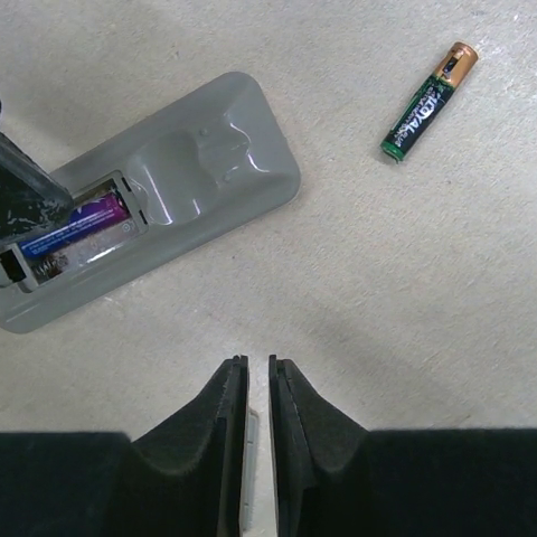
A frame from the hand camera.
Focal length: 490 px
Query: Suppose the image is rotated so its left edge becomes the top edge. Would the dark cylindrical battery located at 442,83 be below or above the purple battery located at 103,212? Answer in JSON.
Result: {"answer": "below"}
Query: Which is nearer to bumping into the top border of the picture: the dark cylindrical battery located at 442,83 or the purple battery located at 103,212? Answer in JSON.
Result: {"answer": "the dark cylindrical battery"}
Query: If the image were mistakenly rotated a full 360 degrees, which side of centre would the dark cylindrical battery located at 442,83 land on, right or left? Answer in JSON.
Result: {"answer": "right"}
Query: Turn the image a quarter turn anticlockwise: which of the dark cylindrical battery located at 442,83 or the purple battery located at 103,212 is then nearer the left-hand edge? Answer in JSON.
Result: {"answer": "the dark cylindrical battery"}
